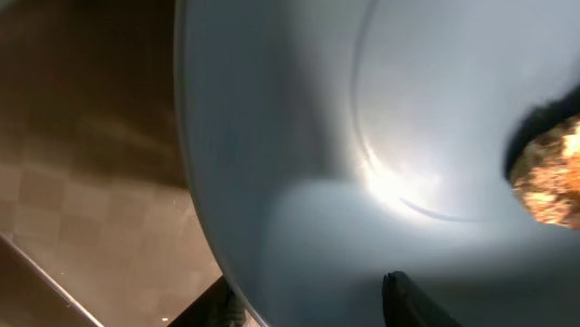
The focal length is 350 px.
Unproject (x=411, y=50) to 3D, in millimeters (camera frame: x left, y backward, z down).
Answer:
(-36, -101, -34)

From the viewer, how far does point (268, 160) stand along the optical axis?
0.09m

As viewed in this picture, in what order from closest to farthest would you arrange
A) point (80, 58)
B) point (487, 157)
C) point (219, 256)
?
point (219, 256), point (80, 58), point (487, 157)

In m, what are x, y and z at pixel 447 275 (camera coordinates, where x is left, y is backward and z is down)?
(-0.061, -0.130, 0.043)

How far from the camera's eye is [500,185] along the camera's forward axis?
4.88 inches

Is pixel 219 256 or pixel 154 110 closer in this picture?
pixel 219 256

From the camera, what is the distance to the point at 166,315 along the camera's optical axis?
0.14 m

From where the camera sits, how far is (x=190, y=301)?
0.14m

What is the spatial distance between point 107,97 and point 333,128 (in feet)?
0.21

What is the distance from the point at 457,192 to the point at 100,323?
0.475ft

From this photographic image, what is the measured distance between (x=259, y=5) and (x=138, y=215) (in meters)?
0.08

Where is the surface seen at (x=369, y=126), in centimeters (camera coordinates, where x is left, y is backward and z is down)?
(-2.5, -10.9, -1.2)

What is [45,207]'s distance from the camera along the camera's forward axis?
115mm

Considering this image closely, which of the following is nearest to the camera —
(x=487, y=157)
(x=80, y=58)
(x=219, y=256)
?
(x=219, y=256)

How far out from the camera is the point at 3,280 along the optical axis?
4.71 inches

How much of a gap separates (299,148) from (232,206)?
0.094ft

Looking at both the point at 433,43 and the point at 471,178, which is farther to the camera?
the point at 471,178

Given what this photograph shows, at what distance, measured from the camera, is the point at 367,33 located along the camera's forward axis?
0.10m

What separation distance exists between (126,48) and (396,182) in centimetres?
9.2

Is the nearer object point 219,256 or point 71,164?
point 219,256

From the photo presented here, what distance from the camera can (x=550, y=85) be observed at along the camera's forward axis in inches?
4.32

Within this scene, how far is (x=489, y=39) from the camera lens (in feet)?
0.34
